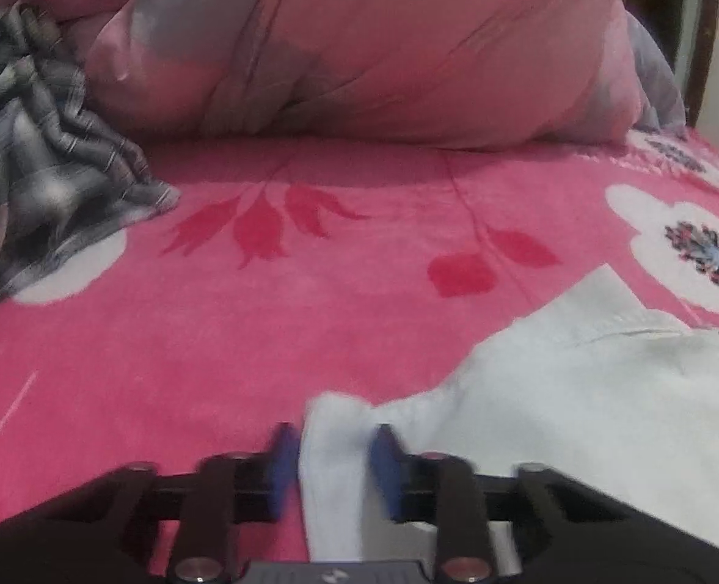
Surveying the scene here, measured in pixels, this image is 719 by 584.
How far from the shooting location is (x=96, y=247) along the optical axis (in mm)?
261

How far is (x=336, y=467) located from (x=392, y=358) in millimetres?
68

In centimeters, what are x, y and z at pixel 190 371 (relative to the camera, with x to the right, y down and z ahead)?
(-7.1, 3.3, 18.2)

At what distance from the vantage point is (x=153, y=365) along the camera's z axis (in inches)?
7.18

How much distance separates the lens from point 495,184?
368 millimetres

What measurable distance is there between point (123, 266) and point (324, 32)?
21.8cm

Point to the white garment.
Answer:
(635, 402)

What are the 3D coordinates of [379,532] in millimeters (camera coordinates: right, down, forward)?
(7, 71, 123)

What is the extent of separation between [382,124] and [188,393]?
0.31 meters

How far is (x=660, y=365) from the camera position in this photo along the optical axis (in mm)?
172

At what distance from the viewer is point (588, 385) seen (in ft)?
0.54

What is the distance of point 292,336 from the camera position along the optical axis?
0.21 metres

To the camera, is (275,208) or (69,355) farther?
(275,208)

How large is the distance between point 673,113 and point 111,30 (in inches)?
39.03

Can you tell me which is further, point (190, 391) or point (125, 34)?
point (125, 34)

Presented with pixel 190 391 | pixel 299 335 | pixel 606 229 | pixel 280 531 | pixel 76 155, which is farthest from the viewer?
pixel 606 229

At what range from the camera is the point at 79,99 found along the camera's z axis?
0.902 feet

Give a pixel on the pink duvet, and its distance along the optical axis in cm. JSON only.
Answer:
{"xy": [360, 34], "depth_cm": 30.4}

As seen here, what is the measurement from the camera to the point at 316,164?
37.4 cm

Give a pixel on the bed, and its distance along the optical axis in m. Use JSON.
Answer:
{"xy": [269, 327], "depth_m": 0.210}
